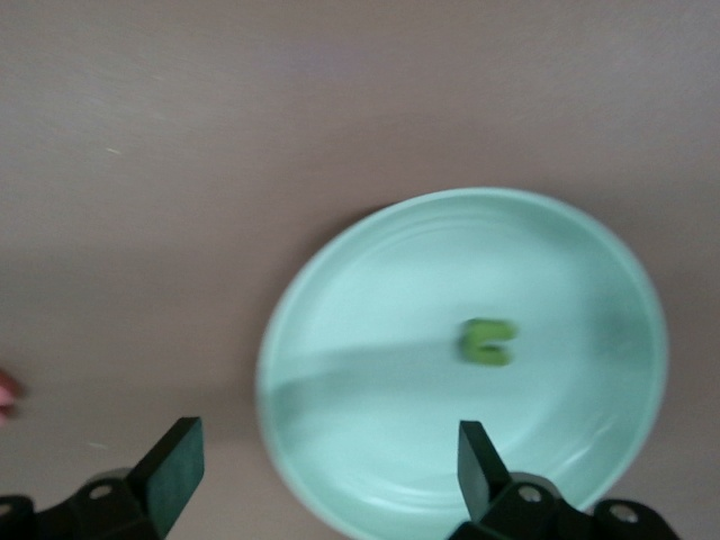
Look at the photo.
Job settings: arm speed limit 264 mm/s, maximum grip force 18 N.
Prompt: Between the surface at (92, 372) and the surface at (344, 41), which is further from where the shot was taken?
Response: The surface at (92, 372).

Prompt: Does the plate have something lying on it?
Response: Yes, it does.

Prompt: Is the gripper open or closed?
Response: The gripper is open, with a wide gap between its two jaws.

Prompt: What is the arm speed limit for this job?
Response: 264 mm/s

Prompt: distance camera the green plate at (393, 282)
[millimeters]
Response: 221 mm.

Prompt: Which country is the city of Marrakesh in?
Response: Morocco

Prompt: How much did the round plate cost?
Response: Can't tell from the photo.

